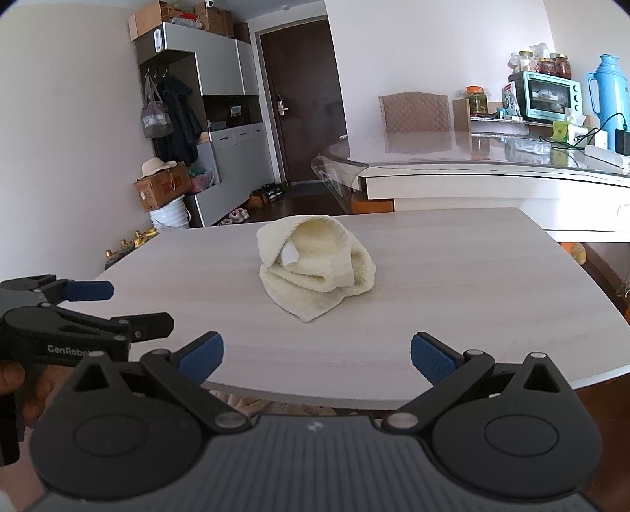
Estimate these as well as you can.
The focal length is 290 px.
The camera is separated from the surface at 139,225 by 1.95 meters.
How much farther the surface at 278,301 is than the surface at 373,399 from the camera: 0.12 meters.
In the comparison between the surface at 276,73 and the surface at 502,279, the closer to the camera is the surface at 502,279.
